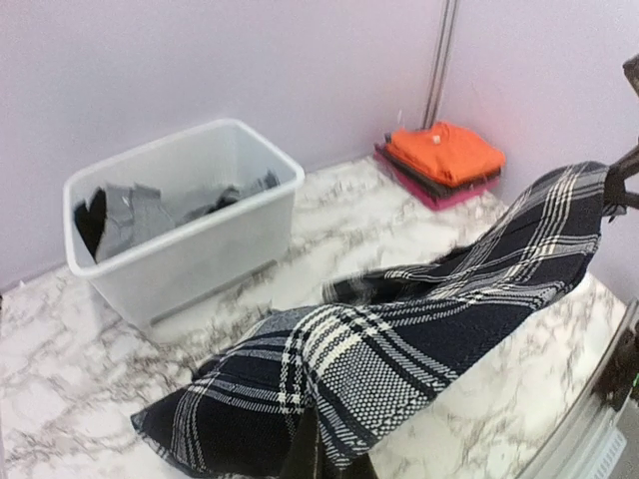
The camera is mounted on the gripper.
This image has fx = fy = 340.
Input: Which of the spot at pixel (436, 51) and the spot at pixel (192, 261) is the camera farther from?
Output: the spot at pixel (436, 51)
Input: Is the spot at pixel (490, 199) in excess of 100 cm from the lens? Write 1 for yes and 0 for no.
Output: 0
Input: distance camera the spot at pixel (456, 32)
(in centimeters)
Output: 71.0 cm
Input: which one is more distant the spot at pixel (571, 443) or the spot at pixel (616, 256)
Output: the spot at pixel (616, 256)
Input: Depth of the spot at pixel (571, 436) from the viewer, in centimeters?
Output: 34.8 cm
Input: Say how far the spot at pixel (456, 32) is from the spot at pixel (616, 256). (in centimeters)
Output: 66.9 cm
